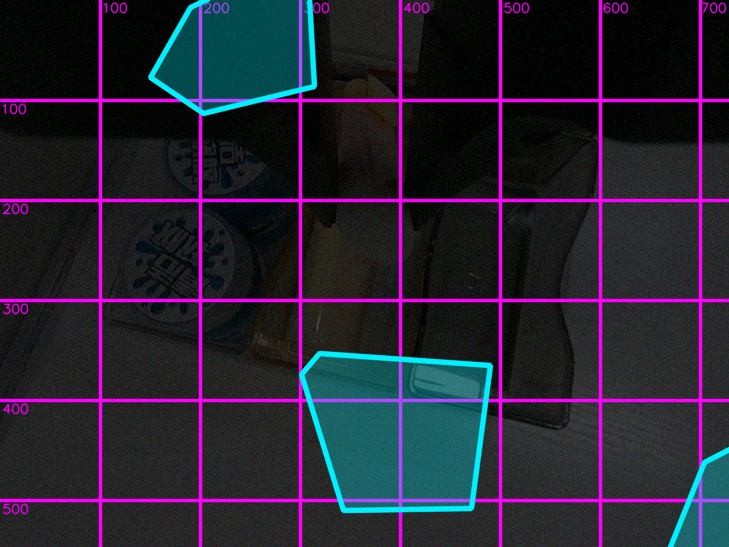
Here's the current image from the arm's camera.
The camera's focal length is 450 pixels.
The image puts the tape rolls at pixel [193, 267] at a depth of 21.9cm.
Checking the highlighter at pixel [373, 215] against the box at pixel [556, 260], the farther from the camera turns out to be the box.
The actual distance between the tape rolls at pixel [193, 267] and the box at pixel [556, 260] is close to 20.1cm.
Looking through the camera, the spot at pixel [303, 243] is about 28.4cm away.
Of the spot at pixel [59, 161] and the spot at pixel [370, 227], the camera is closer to the spot at pixel [370, 227].
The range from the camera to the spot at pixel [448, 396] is 25.9cm.
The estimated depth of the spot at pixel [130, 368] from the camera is 28.2cm.
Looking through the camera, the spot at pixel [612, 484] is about 26.3cm away.
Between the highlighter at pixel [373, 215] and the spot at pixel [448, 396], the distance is 16.2cm.
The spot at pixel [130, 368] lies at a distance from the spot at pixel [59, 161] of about 16.0cm.
